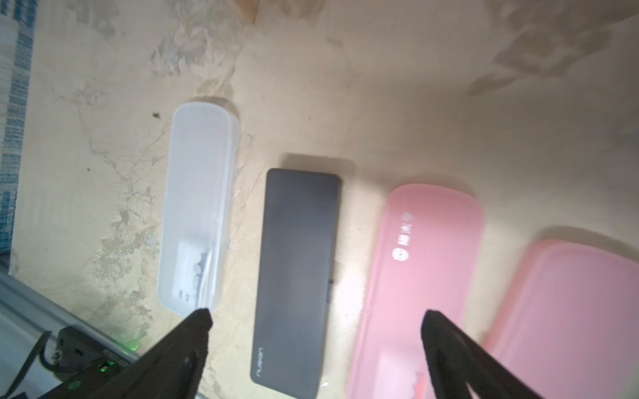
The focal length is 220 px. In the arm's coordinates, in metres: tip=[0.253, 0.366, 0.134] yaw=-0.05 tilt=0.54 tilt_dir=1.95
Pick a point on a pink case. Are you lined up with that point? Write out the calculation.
Pink case: at (431, 227)
Spot straight below the gripper: (348, 257)
Offset right in the image ≈ 0.068 m
Offset up in the image ≈ 0.030 m
Image right, in the arm's axes = (cos(yaw), sin(yaw)) = (cos(-0.05), sin(-0.05)) = (0.999, -0.050)
Image up, in the arm's axes = (-sin(yaw), cos(yaw)) = (0.050, 0.999)
Move = offset right × image right + offset up × image up = 0.068 × (0.999, -0.050) + 0.030 × (0.050, 0.999) = (0.069, 0.027) m
New position = tip + move = (0.253, 0.366) + (0.069, 0.027) = (0.322, 0.393) m
Length of the move = √(0.069² + 0.027²) = 0.074 m
Lined up (within 0.02 m)? 0.074 ≥ 0.02, so no
